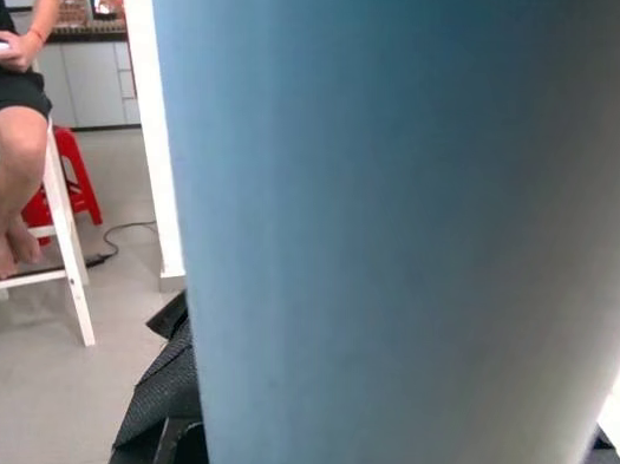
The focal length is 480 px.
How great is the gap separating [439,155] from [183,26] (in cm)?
2.9

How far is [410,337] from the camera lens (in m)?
0.051

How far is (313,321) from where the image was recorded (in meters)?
0.052

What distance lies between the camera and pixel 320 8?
0.141ft

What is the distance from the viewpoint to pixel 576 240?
4.9 cm

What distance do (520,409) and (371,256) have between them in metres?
0.026

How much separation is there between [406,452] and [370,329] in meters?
0.018

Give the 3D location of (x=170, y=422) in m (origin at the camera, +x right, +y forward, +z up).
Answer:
(-0.020, 0.067, -0.027)

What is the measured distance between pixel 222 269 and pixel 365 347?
0.059ft

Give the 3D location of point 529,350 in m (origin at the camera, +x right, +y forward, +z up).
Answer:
(0.023, 0.052, -0.013)

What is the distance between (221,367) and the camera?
6.0 cm

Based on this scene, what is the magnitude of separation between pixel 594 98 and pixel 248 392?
0.049 metres

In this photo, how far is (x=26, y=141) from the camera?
1.048m

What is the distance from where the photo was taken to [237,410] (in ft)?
0.198

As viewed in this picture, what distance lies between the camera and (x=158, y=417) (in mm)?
67

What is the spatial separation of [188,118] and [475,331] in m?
0.038

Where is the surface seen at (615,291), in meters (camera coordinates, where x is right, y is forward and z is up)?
(0.033, 0.052, -0.006)

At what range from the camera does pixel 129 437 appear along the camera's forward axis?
0.067 m
